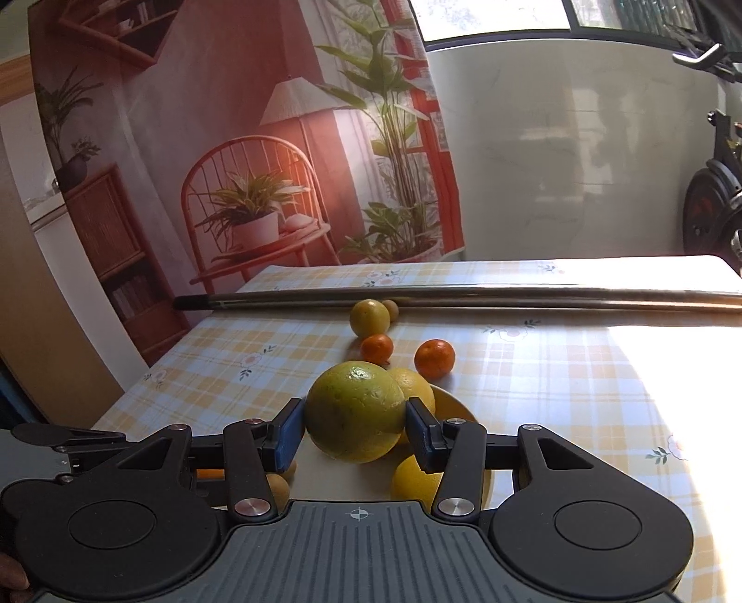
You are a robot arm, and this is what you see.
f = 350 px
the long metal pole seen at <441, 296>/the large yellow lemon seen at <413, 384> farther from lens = The long metal pole
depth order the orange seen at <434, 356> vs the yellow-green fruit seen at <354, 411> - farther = The orange
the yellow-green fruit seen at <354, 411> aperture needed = 0.039 m
